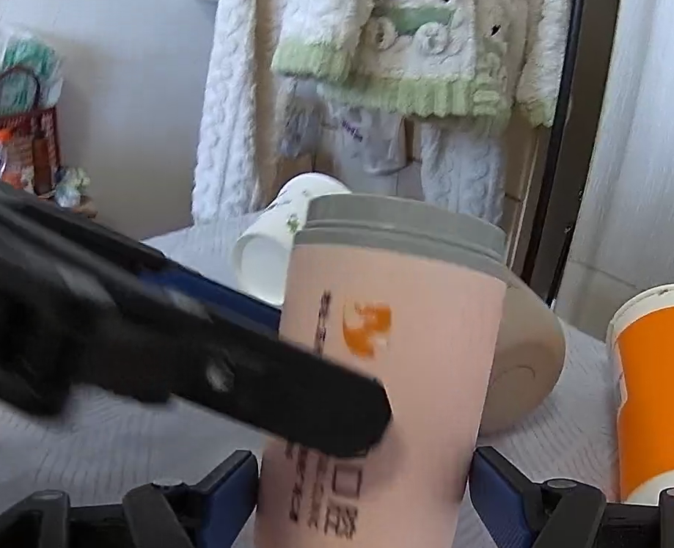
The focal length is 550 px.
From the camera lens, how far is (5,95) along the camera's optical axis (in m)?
1.04

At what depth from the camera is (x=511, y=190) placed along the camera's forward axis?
112.4 cm

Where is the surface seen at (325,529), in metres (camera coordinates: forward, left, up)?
(0.108, 0.003, -0.055)

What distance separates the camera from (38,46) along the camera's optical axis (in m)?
1.06

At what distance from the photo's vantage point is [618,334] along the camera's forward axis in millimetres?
270

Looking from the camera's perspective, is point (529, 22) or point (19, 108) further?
point (19, 108)

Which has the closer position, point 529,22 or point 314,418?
point 314,418

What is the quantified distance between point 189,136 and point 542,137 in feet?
3.15

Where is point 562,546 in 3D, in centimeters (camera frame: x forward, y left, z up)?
(6.8, -3.3, -3.9)

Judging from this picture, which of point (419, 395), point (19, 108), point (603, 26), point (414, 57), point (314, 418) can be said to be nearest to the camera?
point (314, 418)

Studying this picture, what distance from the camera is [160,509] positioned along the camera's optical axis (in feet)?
0.27

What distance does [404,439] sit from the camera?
0.11 m

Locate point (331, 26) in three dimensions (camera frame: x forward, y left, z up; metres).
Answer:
(0.654, 0.010, 0.319)

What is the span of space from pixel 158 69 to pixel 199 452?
4.496 feet

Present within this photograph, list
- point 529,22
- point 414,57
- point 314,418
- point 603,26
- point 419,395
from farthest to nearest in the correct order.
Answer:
1. point 603,26
2. point 529,22
3. point 414,57
4. point 419,395
5. point 314,418

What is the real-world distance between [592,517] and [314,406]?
5.0 cm

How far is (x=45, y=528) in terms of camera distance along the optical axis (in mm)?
69

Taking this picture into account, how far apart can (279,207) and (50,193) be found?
3.000 feet

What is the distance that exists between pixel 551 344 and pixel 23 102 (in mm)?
1258

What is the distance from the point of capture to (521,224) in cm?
117.4

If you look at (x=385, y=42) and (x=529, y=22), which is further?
(x=529, y=22)

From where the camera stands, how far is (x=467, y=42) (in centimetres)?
71.1

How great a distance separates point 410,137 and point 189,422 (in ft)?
4.00
